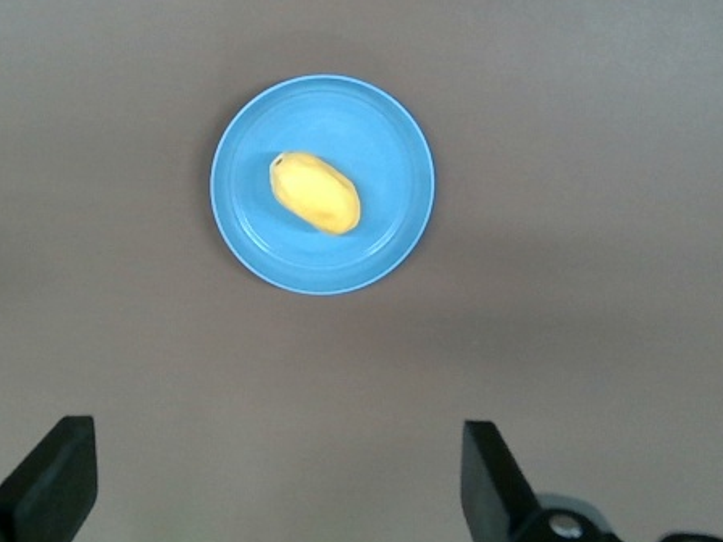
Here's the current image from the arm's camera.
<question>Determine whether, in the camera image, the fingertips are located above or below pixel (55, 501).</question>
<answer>In the camera image, the fingertips are above pixel (55, 501).</answer>
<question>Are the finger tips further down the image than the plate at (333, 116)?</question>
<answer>Yes.</answer>
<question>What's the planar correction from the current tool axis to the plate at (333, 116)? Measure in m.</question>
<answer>Translate 0.022 meters right and 0.094 meters up.</answer>
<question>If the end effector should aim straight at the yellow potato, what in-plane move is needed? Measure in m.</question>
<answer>Shift 0.001 meters right and 0.037 meters up.</answer>
